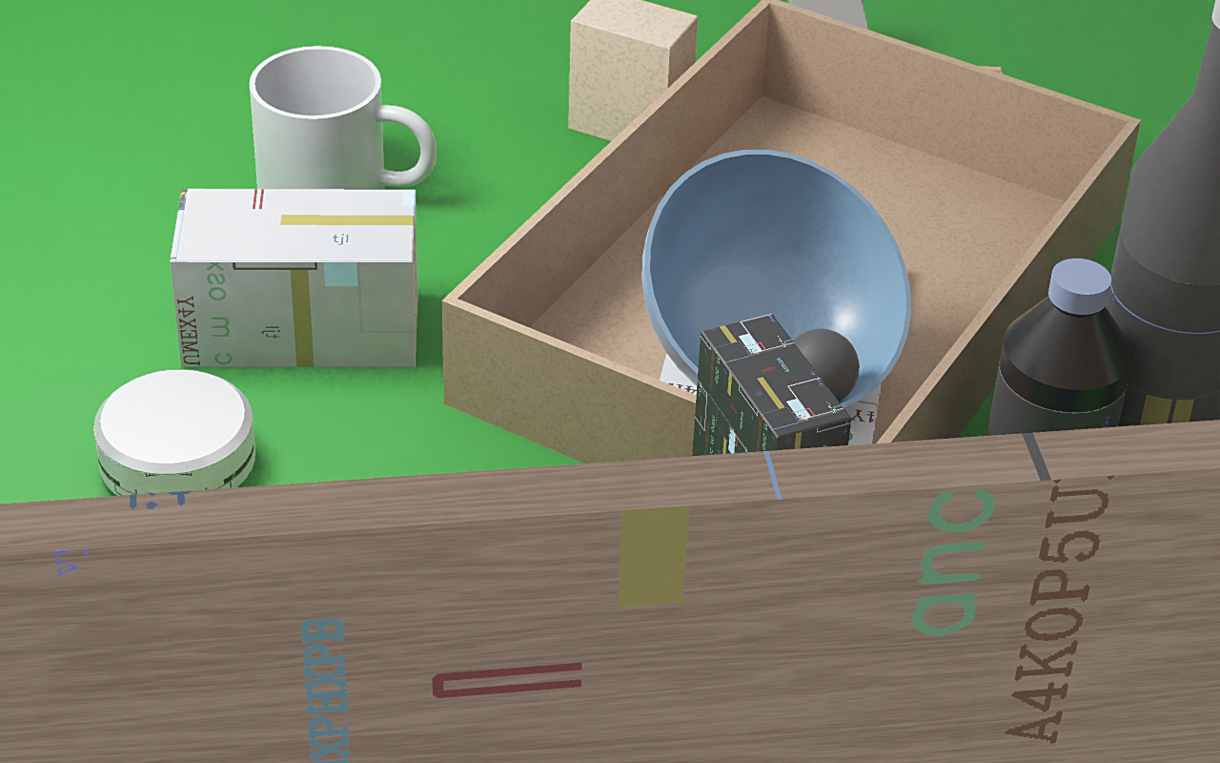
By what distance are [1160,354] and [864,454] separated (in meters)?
0.642

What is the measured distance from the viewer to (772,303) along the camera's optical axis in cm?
142.3

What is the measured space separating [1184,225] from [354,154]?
0.517 metres

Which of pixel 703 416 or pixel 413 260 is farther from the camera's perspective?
pixel 413 260

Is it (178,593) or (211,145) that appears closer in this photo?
(178,593)

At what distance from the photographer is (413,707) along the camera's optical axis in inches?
28.18

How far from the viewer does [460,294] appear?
1.364m

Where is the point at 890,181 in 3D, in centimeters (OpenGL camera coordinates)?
(17.9, 12.8, -158.2)

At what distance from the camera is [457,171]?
1.581 metres

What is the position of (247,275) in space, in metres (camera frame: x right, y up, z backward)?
(-0.203, 0.059, -1.383)

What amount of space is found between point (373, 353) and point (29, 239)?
24.7 cm

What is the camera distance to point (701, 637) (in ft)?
2.340

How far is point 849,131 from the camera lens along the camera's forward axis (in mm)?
1624

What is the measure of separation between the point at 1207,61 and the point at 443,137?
56.0 cm

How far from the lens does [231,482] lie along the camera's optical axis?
133.5cm

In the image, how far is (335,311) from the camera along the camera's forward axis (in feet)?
4.600

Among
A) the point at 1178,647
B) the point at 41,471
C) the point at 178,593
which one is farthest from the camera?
the point at 41,471

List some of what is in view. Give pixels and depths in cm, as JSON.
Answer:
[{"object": "can", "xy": [174, 434], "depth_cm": 132.8}, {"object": "bowl", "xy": [775, 260], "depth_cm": 143.1}]
